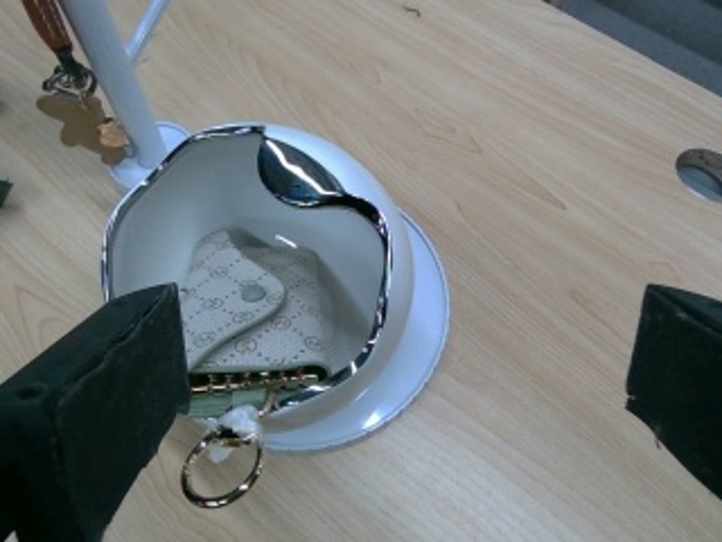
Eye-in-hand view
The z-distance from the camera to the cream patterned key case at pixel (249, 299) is 8 in.
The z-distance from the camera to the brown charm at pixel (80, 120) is 11 in.
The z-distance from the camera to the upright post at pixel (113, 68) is 10 in.
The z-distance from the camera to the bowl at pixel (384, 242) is 7 in.
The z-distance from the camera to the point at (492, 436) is 10 in.
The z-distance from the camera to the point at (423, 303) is 11 in.
